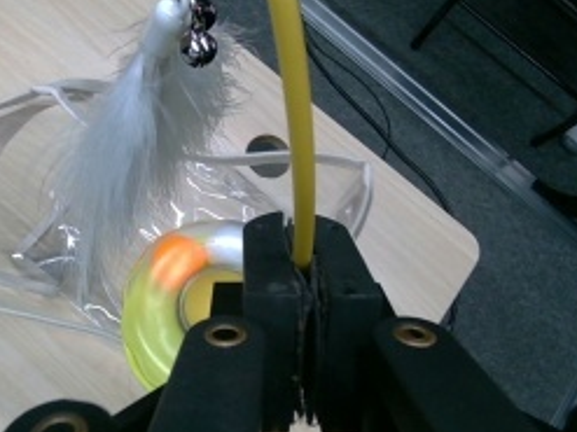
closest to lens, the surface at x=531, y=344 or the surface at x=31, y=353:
The surface at x=31, y=353
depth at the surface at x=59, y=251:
46 cm
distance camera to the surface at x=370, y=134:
133 cm
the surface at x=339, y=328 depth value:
8 cm
